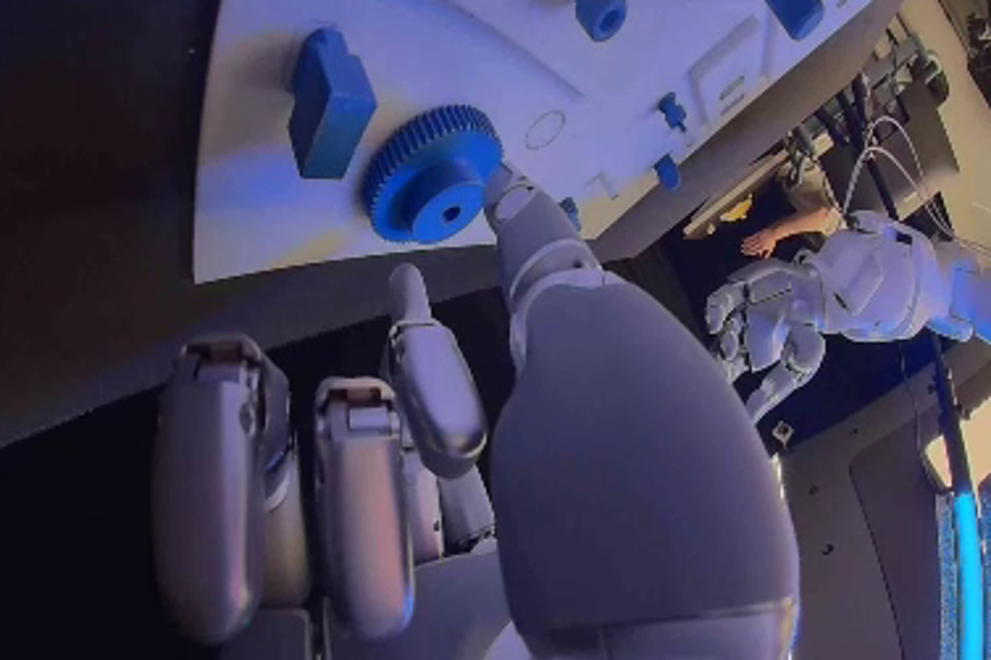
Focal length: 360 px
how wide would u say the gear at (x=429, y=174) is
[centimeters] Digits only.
5.7
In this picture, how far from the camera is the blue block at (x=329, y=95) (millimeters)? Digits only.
62
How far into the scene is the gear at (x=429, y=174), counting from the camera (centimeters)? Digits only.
12.4
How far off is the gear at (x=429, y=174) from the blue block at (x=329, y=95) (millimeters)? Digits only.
63
